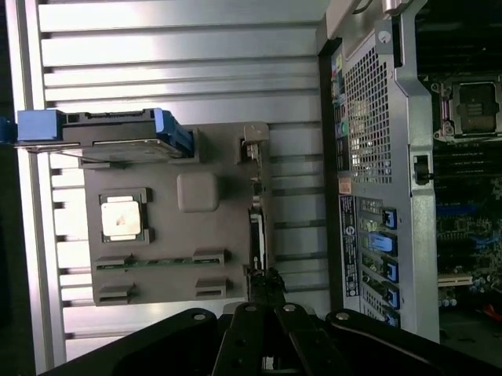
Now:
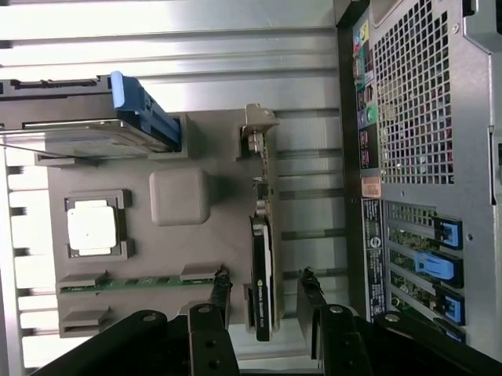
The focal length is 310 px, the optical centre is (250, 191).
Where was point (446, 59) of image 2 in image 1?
[386, 95]
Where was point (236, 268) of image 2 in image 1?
[237, 251]
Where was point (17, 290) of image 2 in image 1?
[58, 269]
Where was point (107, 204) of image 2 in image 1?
[133, 199]
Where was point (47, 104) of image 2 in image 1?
[109, 129]
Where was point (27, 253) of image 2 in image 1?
[66, 239]
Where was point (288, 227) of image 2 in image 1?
[279, 219]
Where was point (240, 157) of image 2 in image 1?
[240, 161]
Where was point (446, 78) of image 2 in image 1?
[387, 108]
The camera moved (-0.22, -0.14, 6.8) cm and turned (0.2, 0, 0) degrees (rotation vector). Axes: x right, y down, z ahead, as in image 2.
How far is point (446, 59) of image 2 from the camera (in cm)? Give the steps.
In image 1: (386, 95)
Lens distortion: small
Without the rotation = (386, 95) rotated by (-0.2, 0, 0) degrees = (386, 96)
Disparity in x = 386 - 446 = -60 px
Pixels from centre = 386 - 250 = 136 px
Depth = (focal length * move right - pixels from centre * move ahead) / disparity = (310 * (-0.22) - 136 * 6.8) / (-60) = (-68.2 - 924.8) / (-60) = -993 / (-60) = 16.6 cm
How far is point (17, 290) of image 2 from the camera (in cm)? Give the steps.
In image 1: (58, 269)
Lens distortion: small
Without the rotation = (58, 269) rotated by (-0.2, 0, 0) degrees = (58, 270)
Disparity in x = 58 - 17 = 41 px
Pixels from centre = 58 - 250 = -192 px
Depth = (focal length * move right - pixels from centre * move ahead) / disparity = (310 * (-0.22) - (-192) * 6.8) / 41 = (-68.2 - (-1305.6)) / 41 = 1237.4 / 41 = 30.2 cm
